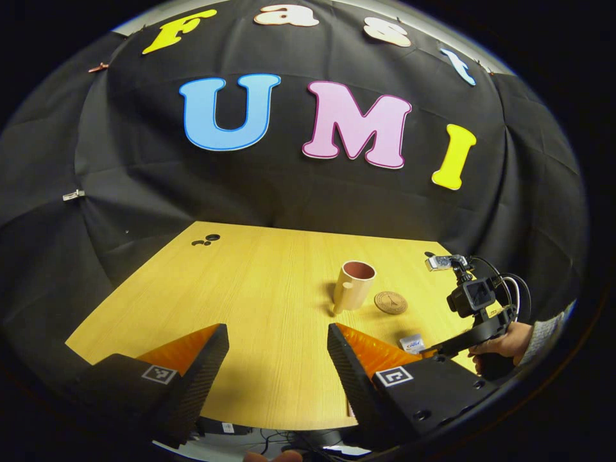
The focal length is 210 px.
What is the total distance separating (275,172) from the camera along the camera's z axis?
657 mm

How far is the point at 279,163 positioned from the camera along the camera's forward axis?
63.9 centimetres

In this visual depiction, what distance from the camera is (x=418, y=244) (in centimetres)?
81.2

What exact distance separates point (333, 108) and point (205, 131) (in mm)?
412

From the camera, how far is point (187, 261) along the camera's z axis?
1.692ft

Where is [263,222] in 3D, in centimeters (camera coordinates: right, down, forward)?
(-17.1, -3.6, 77.8)

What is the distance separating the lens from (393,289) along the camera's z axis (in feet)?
1.681

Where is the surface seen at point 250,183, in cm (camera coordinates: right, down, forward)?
(-19.6, -19.0, 67.6)

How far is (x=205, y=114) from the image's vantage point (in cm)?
49.0

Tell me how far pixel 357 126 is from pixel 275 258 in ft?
1.786

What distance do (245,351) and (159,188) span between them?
68.9 cm

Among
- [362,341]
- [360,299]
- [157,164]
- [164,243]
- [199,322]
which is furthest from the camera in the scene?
[164,243]

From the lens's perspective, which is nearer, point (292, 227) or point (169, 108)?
point (169, 108)

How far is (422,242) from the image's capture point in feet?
2.731

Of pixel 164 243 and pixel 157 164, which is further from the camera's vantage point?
pixel 164 243

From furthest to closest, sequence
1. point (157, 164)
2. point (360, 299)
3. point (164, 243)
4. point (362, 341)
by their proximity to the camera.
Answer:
point (164, 243), point (157, 164), point (360, 299), point (362, 341)

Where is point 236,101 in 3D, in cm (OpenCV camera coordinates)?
(-20.2, -46.0, 48.7)

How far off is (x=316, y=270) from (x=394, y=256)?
316 millimetres

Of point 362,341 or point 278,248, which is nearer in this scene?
point 362,341

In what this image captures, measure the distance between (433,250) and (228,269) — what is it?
0.799 m

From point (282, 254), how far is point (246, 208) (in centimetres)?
25.6

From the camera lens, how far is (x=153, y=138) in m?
0.496

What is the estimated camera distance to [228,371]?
0.242m
